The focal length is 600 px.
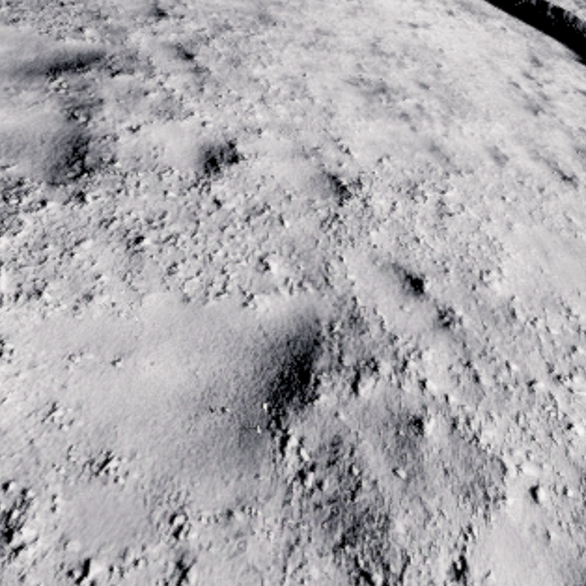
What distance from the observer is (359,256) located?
4573mm

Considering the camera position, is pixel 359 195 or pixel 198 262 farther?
pixel 359 195

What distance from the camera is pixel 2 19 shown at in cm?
623

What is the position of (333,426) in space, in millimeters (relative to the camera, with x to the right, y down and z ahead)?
(239, 686, 3339)

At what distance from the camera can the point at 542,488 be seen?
333 centimetres

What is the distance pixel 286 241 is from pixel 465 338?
4.85 ft

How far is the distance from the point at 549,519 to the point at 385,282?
6.12 ft

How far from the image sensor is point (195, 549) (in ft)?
8.96

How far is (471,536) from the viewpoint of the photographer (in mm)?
3026

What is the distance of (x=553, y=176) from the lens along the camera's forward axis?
298 inches

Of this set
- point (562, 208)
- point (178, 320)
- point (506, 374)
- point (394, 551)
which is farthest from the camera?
point (562, 208)

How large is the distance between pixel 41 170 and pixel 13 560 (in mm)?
2751

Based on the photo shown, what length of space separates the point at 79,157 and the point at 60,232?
3.11ft

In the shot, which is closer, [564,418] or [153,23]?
[564,418]

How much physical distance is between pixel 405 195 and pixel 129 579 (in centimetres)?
405

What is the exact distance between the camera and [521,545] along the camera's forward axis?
304 centimetres

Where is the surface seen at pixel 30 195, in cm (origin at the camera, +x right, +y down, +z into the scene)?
(-173, -69, 420)

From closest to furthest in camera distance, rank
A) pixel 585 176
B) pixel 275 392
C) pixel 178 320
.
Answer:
pixel 275 392, pixel 178 320, pixel 585 176

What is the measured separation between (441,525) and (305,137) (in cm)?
407

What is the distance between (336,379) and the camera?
3592mm

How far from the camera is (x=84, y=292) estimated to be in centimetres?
366

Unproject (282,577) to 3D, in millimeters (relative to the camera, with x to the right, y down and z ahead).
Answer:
(-16, 1150, 2716)

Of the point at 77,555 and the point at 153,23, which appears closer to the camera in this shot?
the point at 77,555
